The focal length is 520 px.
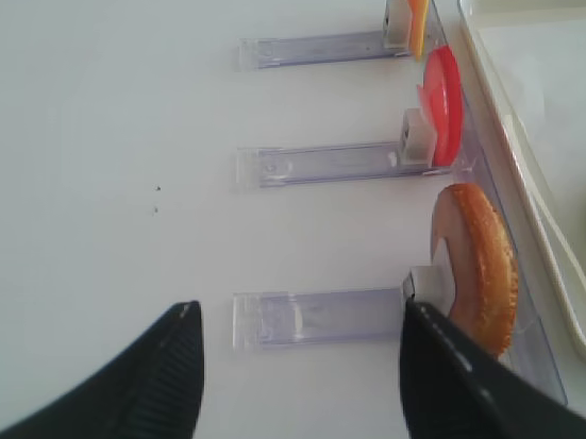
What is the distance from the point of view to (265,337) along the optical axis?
12.98 inches

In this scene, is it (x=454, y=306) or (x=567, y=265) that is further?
(x=567, y=265)

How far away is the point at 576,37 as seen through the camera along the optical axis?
44.8 cm

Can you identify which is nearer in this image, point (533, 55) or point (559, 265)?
point (559, 265)

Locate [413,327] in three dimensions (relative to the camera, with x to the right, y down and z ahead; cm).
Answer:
(2.5, 2.2, 10.8)

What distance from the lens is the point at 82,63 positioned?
443mm

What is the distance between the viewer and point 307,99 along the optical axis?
424 mm

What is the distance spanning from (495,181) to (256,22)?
25.3 cm

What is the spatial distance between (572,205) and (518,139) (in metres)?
0.063

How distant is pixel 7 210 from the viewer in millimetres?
370

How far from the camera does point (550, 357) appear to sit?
31.9 centimetres

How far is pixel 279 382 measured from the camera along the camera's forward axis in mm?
318

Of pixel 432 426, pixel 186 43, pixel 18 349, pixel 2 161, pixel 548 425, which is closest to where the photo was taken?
pixel 548 425

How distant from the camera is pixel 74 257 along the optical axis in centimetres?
35.1

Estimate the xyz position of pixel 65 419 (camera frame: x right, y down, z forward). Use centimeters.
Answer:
(-3.0, 2.7, 7.2)

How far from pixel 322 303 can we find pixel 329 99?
17.6 cm

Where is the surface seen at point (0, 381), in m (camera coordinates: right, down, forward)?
(-0.172, 0.095, 0.315)

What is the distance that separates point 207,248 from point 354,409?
0.458 ft

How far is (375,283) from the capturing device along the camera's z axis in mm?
346

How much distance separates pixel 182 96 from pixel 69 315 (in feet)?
0.628

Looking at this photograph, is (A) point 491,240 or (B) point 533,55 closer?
(A) point 491,240

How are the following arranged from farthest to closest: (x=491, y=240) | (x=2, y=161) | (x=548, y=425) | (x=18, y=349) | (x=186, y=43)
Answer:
(x=186, y=43), (x=2, y=161), (x=18, y=349), (x=491, y=240), (x=548, y=425)
